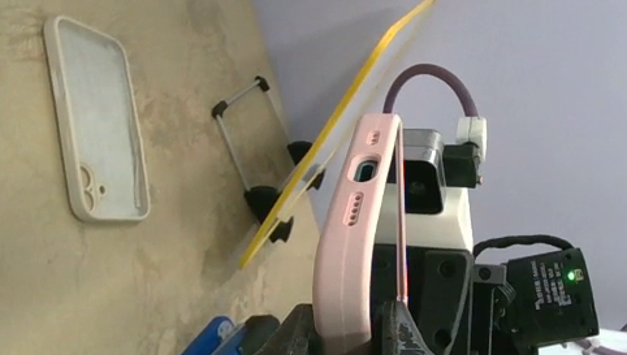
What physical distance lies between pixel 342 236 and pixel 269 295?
0.540 meters

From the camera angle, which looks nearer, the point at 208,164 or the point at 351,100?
the point at 351,100

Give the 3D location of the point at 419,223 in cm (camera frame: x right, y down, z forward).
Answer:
(5.3, 2.3, 27.5)

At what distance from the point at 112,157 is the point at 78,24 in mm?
103

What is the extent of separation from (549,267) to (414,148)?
5.03 inches

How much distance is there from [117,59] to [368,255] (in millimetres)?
431

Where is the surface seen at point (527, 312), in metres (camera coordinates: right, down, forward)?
(0.128, 0.081, 0.317)

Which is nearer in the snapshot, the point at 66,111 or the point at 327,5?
the point at 66,111

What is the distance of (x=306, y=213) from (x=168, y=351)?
373 millimetres

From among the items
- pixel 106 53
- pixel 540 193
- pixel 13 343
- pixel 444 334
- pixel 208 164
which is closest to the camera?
pixel 444 334

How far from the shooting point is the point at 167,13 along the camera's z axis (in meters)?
0.592

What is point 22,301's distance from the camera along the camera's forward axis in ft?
1.174

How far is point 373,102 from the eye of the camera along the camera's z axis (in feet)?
2.328

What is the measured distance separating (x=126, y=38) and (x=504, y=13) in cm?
46.2

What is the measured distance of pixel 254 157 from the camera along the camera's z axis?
69.4 centimetres

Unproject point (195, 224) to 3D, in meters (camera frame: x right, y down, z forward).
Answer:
(-0.110, 0.046, 0.549)

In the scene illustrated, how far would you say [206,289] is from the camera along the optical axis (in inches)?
21.19

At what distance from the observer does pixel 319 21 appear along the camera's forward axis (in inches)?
31.33

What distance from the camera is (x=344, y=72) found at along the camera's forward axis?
80.2 centimetres

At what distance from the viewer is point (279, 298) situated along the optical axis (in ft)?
2.197

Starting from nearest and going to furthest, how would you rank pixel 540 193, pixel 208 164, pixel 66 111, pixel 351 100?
pixel 66 111 → pixel 351 100 → pixel 208 164 → pixel 540 193

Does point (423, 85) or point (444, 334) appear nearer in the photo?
point (444, 334)

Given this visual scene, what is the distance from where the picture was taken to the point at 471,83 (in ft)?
2.451
